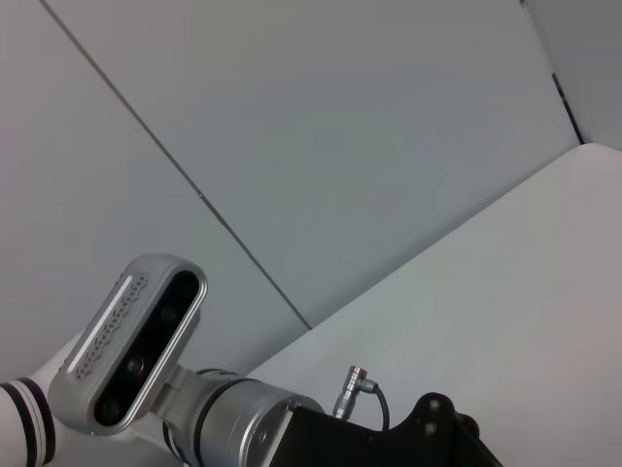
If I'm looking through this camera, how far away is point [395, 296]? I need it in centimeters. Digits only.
67.1
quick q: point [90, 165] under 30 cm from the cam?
nope
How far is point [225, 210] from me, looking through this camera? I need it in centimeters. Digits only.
64.2
